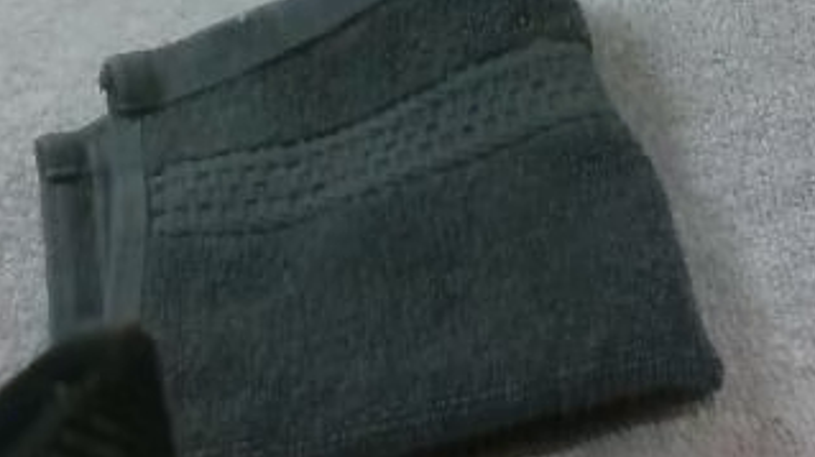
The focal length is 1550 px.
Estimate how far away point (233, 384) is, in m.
0.33
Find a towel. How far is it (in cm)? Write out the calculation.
Location: (374, 205)
Edge pixels: (51, 327), (631, 137)
Apparent size = sqrt((631 - 51)^2 + (327 - 137)^2) = 610 px
Actual size: about 14.1 cm
Distance from the camera = focal length * actual size / apparent size = 1550 * 14.1 / 610 = 35.8 cm
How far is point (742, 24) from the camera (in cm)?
41.8
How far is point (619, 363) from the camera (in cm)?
32.7
